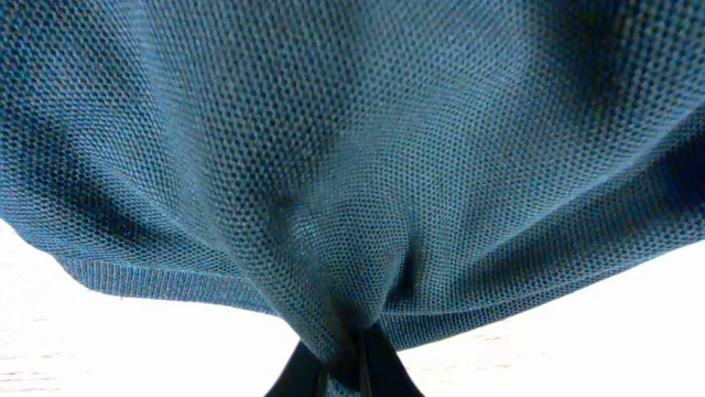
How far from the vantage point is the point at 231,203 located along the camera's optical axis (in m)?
0.064

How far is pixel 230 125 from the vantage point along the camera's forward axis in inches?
2.33

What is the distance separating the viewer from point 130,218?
3.30 inches

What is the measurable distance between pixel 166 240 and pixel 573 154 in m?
0.091

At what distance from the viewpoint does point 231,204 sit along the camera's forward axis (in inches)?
2.53

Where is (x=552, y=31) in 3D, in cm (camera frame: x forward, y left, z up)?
(6.4, -3.7, 3.0)

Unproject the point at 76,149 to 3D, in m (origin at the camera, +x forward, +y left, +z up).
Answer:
(0.074, 0.057, 0.010)

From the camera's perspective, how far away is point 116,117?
69mm

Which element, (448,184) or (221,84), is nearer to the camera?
(221,84)

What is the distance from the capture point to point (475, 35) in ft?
0.202

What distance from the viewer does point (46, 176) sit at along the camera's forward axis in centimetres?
7.4

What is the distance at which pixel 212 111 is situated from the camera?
0.192 ft

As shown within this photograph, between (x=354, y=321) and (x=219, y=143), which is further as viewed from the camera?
(x=354, y=321)

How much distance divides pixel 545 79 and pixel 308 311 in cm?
6.4

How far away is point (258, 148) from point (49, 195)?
5.1 centimetres

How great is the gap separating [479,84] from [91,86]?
7.2cm

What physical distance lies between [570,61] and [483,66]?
0.62 inches

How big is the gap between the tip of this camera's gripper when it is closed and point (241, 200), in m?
0.050

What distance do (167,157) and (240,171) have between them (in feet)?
0.069

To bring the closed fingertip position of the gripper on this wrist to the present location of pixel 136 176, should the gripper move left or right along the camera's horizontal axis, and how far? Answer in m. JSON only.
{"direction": "left", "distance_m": 0.044}

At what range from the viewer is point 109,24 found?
6.2cm

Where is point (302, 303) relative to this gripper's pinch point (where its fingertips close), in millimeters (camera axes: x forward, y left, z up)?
(-22, 9, 13)

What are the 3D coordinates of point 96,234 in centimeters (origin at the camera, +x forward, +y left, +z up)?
(8.1, 5.8, -0.9)
